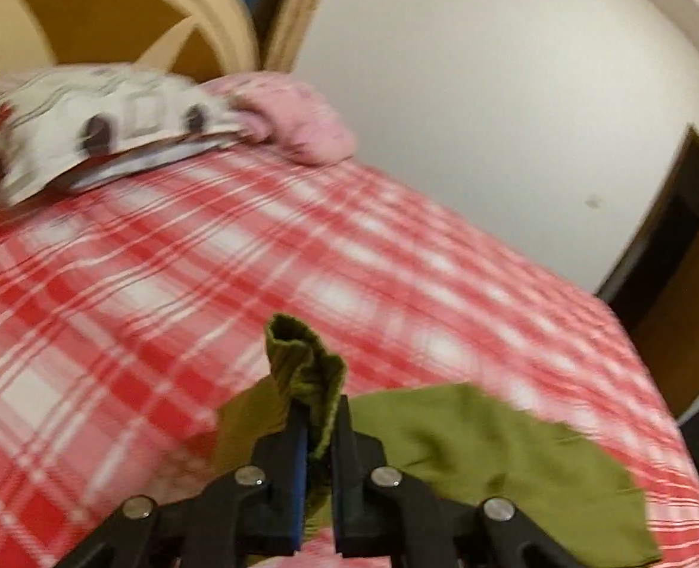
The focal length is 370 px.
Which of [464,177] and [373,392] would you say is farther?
[464,177]

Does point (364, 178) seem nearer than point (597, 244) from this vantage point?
Yes

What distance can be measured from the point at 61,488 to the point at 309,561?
168mm

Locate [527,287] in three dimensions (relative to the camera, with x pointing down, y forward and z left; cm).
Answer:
(0.2, 99.3, -53.1)

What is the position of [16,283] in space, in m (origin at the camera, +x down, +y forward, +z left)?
(-0.008, 0.234, 0.308)

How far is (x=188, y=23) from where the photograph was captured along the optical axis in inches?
30.19

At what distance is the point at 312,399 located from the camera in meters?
0.094

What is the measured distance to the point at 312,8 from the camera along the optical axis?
127.5 cm

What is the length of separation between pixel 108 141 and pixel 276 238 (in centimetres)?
28.6

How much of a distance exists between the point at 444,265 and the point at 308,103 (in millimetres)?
722

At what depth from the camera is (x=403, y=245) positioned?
74.4cm

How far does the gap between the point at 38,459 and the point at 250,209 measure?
1.566 feet

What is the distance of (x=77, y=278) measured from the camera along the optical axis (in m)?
0.281

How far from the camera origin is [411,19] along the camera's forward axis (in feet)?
5.122

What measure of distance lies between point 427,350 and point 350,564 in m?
0.300

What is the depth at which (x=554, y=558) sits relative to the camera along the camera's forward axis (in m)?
0.041

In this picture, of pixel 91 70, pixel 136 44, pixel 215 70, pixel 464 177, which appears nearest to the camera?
pixel 91 70

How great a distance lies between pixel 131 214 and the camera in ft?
1.371

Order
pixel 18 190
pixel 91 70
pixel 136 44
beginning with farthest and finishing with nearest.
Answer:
pixel 136 44, pixel 91 70, pixel 18 190

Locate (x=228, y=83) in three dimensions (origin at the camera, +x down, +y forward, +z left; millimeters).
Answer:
(-603, 922, 343)

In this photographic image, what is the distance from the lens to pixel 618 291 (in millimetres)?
3531

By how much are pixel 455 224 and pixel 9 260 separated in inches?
46.17

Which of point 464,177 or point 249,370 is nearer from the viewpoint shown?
point 249,370
